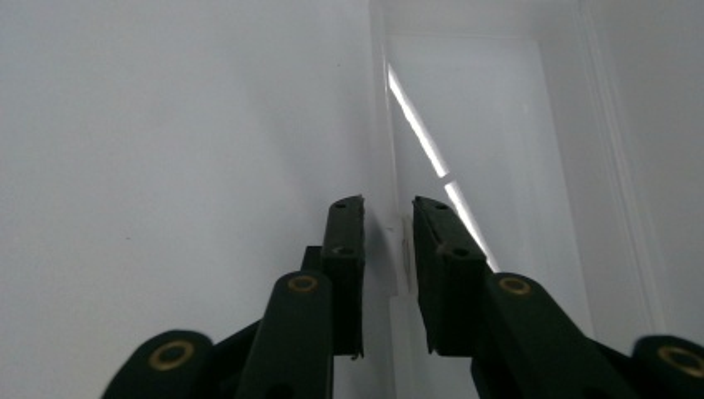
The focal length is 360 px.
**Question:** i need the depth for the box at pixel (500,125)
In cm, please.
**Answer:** Roughly 13 centimeters

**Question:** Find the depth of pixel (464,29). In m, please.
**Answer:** Roughly 0.14 meters

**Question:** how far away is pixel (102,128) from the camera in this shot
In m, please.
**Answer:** Roughly 0.12 meters

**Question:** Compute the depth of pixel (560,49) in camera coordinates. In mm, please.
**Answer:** Roughly 145 millimeters

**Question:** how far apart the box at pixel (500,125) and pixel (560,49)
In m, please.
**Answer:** Roughly 0.05 meters

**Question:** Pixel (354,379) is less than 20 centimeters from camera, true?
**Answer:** Yep

